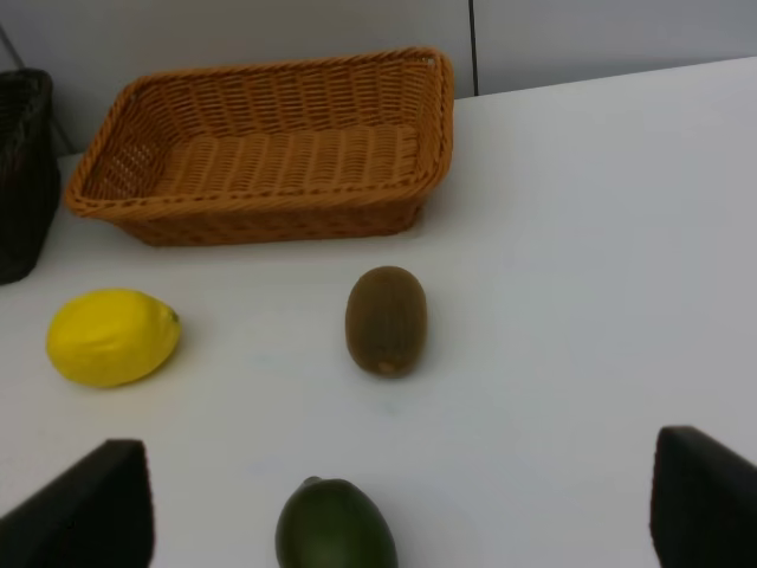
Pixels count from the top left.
2 cm wide hole, the kiwi at (385, 320) pass or not
Options: No | Yes
Answer: No
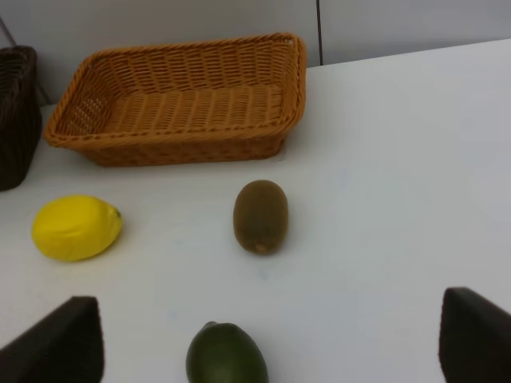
3.8 cm wide hole, the brown kiwi at (259, 216) pass or not
Options: No | Yes
Answer: No
